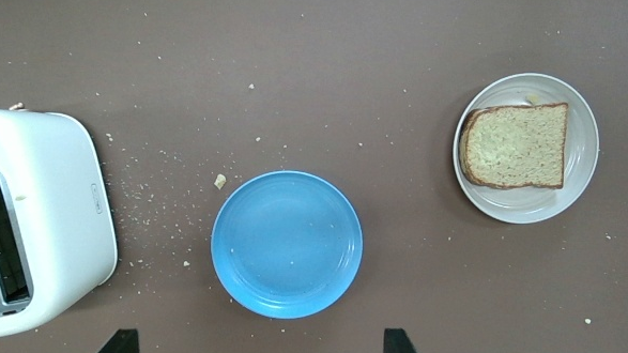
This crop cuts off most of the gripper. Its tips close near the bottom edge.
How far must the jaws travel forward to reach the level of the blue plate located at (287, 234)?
392 millimetres along the approach axis.
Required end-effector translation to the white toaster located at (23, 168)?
About 240 millimetres left, 54 millimetres up and 227 millimetres forward.
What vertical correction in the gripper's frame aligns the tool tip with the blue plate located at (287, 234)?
The up/down move of the end effector in its own frame that lines it up with the blue plate located at (287, 234) is 44 millimetres down.
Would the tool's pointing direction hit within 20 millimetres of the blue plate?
nope
